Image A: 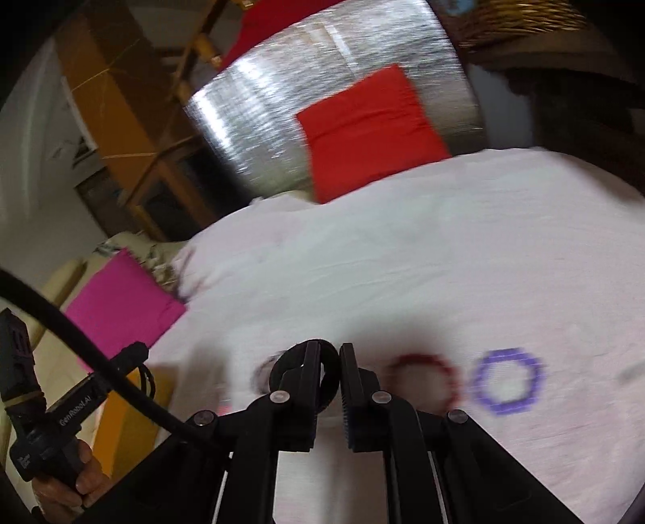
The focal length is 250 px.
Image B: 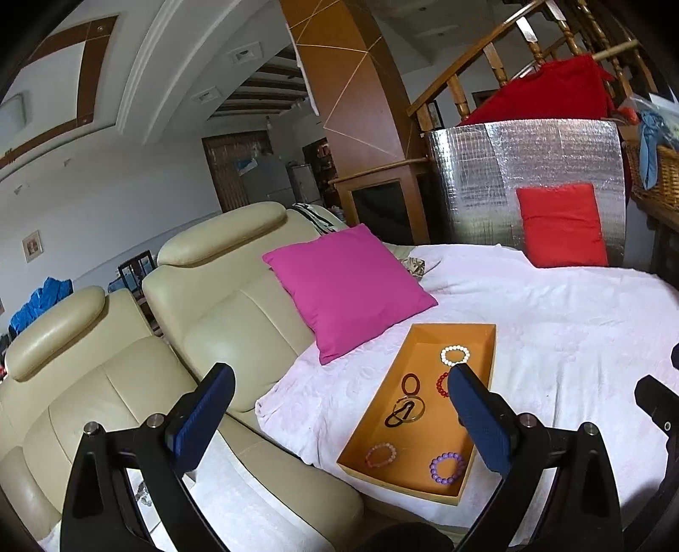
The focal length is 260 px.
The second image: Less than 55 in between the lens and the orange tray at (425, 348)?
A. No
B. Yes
B
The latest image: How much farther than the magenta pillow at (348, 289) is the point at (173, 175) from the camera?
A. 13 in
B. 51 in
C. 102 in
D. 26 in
C
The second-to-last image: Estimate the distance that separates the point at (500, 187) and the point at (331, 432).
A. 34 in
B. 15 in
B
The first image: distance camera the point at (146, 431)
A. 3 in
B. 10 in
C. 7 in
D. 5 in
B
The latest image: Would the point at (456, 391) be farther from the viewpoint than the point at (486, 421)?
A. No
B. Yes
B
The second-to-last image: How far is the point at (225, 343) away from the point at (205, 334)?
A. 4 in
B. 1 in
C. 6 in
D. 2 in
A
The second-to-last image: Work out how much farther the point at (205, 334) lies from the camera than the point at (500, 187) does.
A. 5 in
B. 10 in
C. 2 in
A
